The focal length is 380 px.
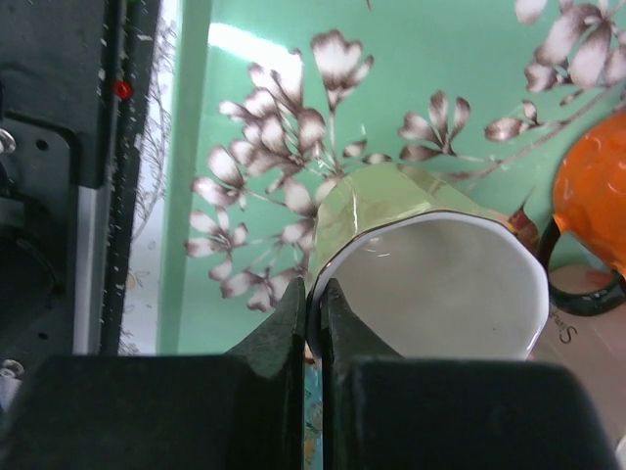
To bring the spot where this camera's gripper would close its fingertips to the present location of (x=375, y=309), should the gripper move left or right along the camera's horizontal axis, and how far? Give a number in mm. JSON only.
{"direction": "right", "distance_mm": 29}

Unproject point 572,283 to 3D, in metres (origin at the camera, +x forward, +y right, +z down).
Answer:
(0.229, 0.155, 0.027)

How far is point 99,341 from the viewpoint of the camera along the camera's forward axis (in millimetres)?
289

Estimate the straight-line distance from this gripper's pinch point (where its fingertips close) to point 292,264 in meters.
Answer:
0.10

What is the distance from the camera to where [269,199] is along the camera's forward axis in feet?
0.76

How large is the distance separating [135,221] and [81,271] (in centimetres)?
5.8

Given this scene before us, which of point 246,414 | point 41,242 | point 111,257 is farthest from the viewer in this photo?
point 111,257

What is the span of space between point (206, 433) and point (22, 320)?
253 millimetres

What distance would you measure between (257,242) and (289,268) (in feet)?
0.09

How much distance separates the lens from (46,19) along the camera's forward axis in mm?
189

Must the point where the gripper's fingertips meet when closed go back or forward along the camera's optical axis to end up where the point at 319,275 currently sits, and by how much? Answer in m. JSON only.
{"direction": "back", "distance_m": 0.026}

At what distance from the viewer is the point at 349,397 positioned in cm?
3.4

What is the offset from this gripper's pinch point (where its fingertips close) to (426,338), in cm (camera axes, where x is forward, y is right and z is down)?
(1.7, 5.0, 2.4)

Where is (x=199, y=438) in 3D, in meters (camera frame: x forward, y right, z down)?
(0.030, -0.009, 0.015)

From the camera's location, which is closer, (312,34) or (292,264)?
(312,34)

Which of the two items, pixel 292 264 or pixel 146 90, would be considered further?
pixel 292 264

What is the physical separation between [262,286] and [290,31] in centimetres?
15.4

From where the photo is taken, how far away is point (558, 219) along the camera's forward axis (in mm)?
223

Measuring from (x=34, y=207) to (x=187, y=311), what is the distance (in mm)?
112

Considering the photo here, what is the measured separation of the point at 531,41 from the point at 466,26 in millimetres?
36

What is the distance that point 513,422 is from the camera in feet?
0.10

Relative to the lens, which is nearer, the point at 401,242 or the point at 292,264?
the point at 401,242

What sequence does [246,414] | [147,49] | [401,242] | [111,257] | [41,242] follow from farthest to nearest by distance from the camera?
[111,257], [41,242], [147,49], [401,242], [246,414]

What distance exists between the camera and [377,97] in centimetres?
20.6

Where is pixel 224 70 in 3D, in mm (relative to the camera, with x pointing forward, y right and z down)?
(199, -48, -88)

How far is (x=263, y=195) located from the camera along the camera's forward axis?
23.0cm

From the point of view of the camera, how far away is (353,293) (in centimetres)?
17.9
